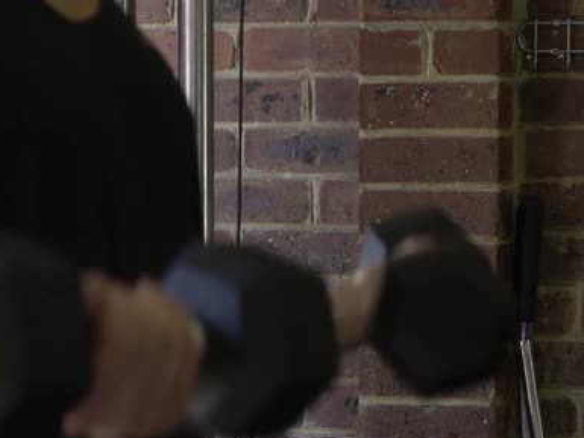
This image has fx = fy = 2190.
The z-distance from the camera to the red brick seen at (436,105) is 3.14 meters.
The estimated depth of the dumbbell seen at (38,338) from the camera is 1.28 meters.
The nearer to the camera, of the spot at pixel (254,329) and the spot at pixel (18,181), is the spot at pixel (254,329).
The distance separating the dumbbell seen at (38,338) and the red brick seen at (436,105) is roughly 1.94 meters.
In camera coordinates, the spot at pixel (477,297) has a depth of 1.66 meters.
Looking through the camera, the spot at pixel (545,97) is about 3.26 meters away.
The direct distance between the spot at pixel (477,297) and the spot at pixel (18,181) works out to 0.36 meters.
